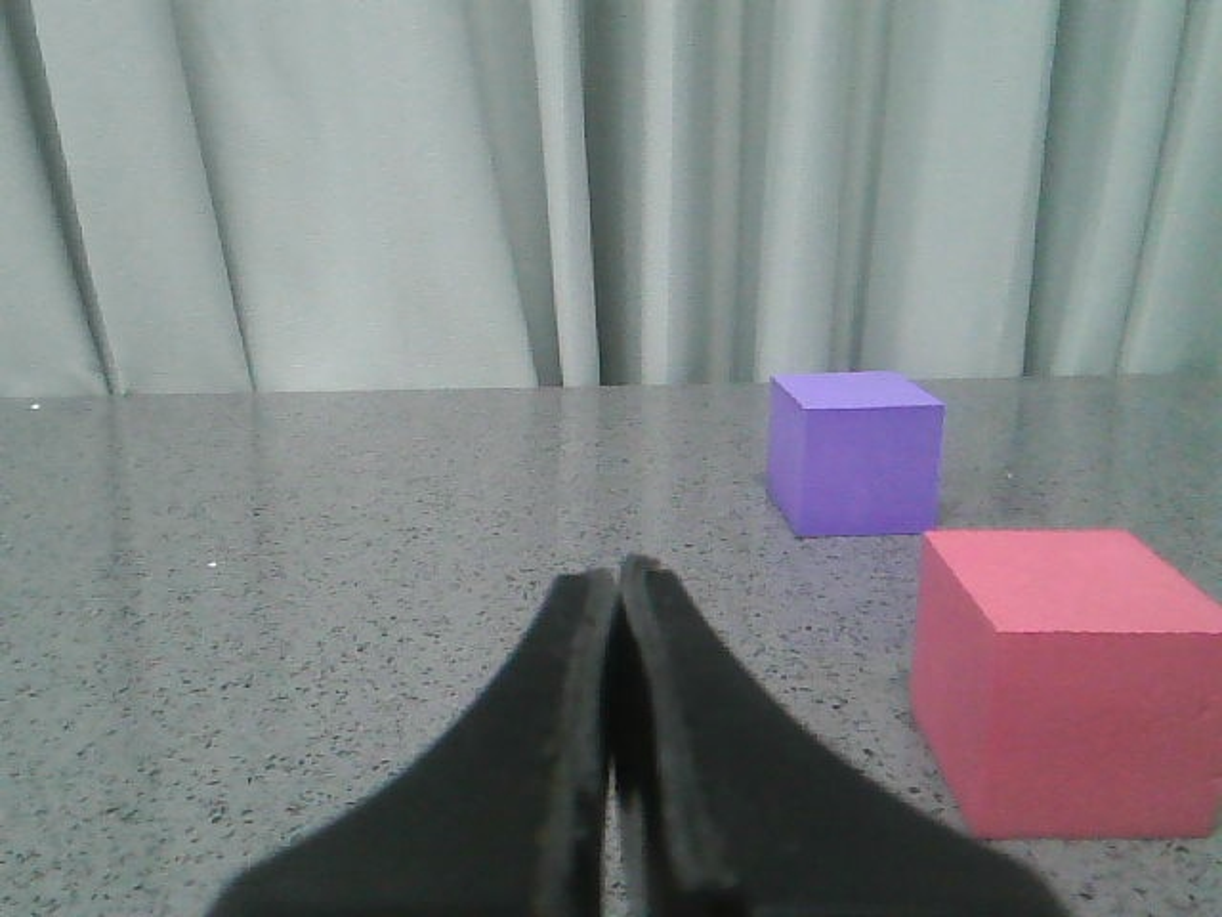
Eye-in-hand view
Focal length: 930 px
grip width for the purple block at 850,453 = 3.1 in
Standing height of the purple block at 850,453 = 2.4 in
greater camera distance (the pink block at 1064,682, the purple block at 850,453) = The purple block
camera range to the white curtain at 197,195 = 24.4 in
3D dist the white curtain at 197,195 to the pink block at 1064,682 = 23.1 in
